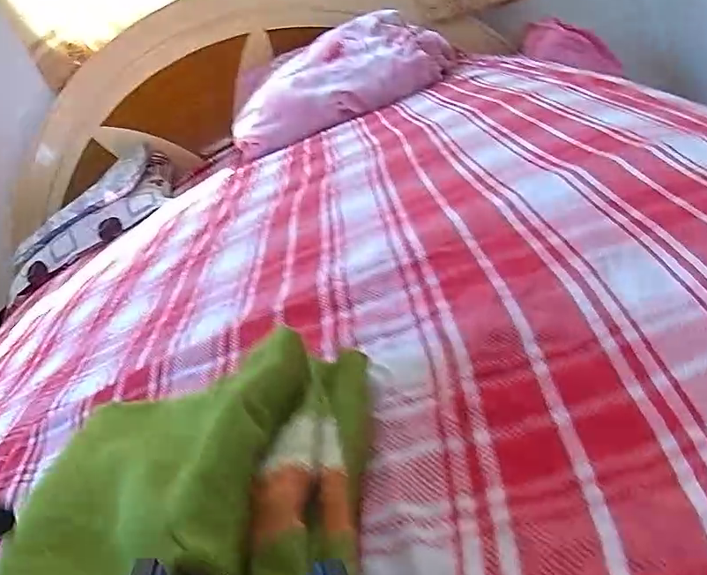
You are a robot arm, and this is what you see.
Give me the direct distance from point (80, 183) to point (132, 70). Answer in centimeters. 45 centimeters
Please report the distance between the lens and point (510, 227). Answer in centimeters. 41 centimeters
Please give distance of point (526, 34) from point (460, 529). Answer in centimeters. 165 centimeters
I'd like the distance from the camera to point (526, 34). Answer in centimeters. 149 centimeters
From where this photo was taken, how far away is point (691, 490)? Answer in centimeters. 17 centimeters
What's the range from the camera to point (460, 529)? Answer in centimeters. 20 centimeters
